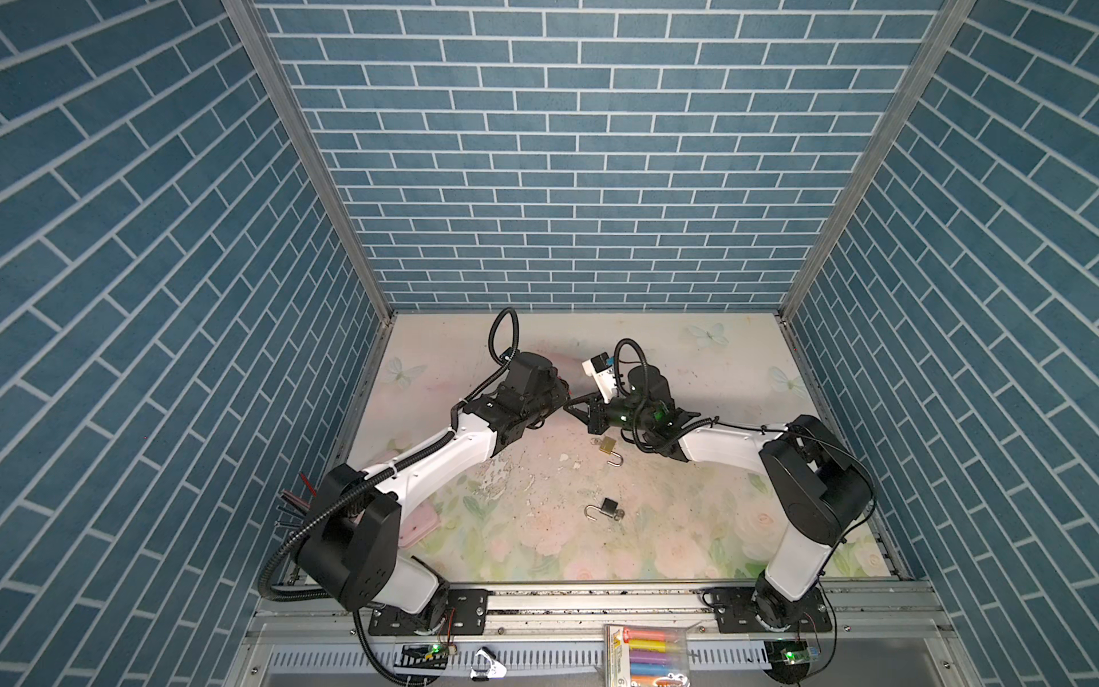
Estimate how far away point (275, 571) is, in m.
0.39
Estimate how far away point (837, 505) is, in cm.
48.4
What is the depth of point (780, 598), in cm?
64.9
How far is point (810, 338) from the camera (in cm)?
117.7
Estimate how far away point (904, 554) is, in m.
0.86
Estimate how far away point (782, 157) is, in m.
0.93
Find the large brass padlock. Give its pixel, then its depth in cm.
(607, 445), 96.1 cm
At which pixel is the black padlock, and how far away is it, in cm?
(611, 508), 86.8 cm
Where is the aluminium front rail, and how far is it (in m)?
(915, 611), 0.773 m
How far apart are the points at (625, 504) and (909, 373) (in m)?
0.62
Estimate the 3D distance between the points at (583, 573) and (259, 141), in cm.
99.6
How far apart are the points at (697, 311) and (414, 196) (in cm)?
82.8
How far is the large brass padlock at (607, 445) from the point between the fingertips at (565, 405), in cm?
16.6
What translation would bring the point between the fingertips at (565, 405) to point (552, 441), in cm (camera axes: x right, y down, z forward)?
-3.2, 9.6, 10.7
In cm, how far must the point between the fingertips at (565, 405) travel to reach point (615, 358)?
16.3
